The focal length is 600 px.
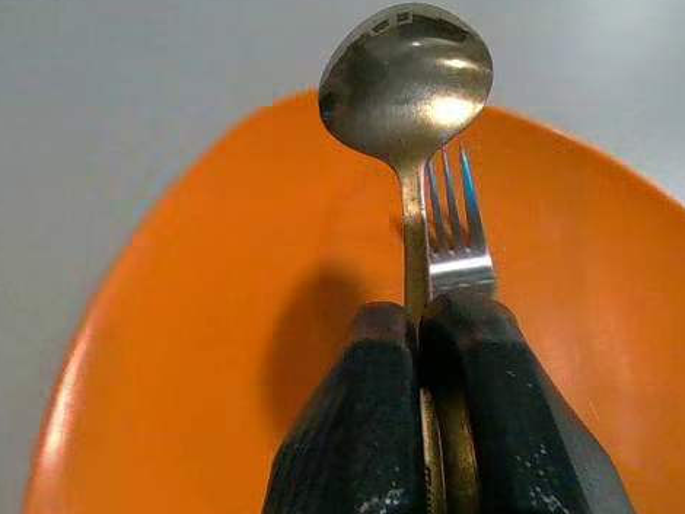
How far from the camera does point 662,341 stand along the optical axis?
0.173 meters

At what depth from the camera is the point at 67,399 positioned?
0.193 meters

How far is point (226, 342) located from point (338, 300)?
0.040m

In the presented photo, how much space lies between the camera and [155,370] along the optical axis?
19.5 centimetres

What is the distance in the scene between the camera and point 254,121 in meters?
0.251

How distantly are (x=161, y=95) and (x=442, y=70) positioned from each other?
0.195 m

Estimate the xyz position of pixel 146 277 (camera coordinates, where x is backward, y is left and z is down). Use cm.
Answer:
(-21.6, 6.9, 0.7)

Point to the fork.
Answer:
[452,227]

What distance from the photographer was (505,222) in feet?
0.674

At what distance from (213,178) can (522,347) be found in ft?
0.600

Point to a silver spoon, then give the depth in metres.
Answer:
[405, 82], 0.131 metres

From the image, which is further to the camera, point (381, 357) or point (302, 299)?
point (302, 299)

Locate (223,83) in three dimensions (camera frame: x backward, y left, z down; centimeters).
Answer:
(-28.5, 5.5, -8.1)

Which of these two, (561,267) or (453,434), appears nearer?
(453,434)

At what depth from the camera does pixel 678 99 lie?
9.05 inches

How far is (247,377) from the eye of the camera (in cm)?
19.3

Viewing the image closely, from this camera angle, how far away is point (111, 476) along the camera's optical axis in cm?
17.4

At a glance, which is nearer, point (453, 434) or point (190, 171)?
point (453, 434)

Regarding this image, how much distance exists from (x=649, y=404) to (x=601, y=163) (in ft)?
0.274
